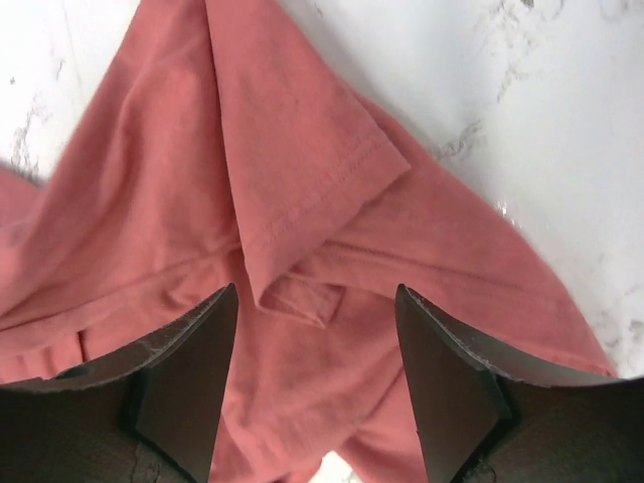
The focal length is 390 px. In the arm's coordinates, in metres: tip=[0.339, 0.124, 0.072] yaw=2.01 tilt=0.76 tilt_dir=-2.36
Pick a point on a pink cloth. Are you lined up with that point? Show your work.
Pink cloth: pixel (222, 161)
Where the gripper would land if lowered vertically: (343, 271)
Offset right in the picture ≈ -0.053 m
Offset up in the picture ≈ 0.051 m
Picture right, in the arm's axes = (cos(yaw), sin(yaw)) = (cos(2.01), sin(2.01)) = (-0.425, 0.905)
Picture up, in the arm's axes = (-sin(yaw), cos(yaw)) = (-0.905, -0.425)
Move = offset right × picture right + offset up × picture up = -0.053 × (-0.425, 0.905) + 0.051 × (-0.905, -0.425) = (-0.024, -0.070) m
Target = tip + move = (0.339, 0.124) + (-0.024, -0.070) = (0.315, 0.054) m
Distance to move = √((-0.024)² + (-0.070)²) = 0.074 m
Lined up (within 0.02 m)? 0.074 ≥ 0.02, so no
